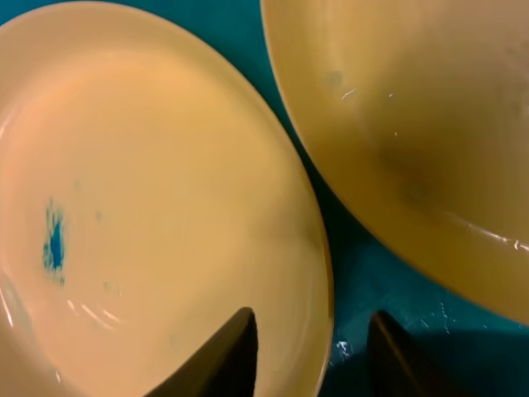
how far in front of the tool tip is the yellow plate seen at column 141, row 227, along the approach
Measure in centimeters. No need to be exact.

I'd say 6 cm.

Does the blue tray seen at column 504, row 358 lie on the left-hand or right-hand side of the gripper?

The answer is right.

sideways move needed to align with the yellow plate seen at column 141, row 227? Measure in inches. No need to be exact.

Roughly 3 in left.

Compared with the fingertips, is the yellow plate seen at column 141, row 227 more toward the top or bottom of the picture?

The yellow plate seen at column 141, row 227 is closer to the top edge than the fingertips.

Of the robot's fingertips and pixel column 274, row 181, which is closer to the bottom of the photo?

The robot's fingertips are closer to the bottom edge than pixel column 274, row 181.

